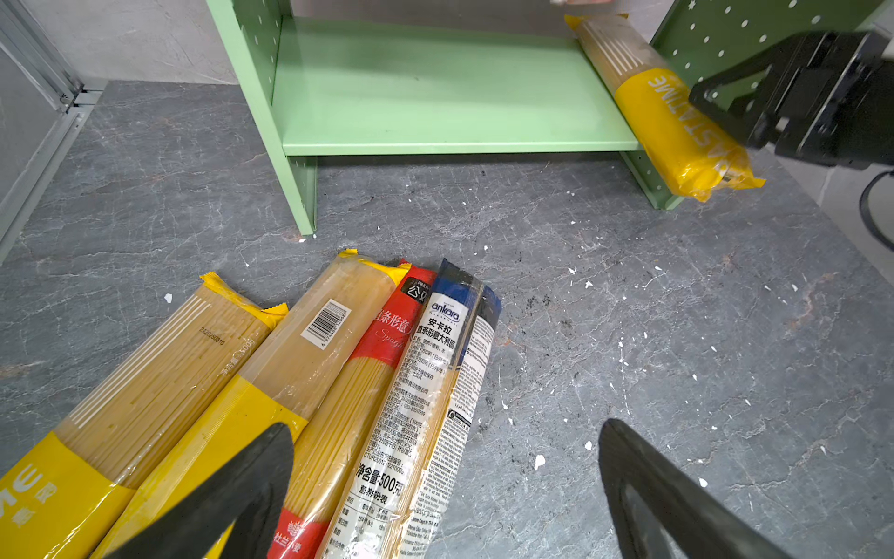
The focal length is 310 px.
**How far is the yellow PASTATIME bag at (x=209, y=338) beyond where the jaws currently end, along the gripper axis? Tell me briefly.**
About 0.153 meters.

**Tell me the along-axis distance from the gripper's tips to the yellow packet at (x=700, y=160). Tell me briefly.**
0.218 meters along the approach axis.

**Sideways, where's the yellow PASTATIME bag at (x=209, y=338) compared to the fingertips? Tell me briefly.**
From here, 0.200 meters to the left.

**Left or right: which way must the jaws travel to line up with the yellow packet at (x=700, y=160)? Tell me briefly.**
Right!

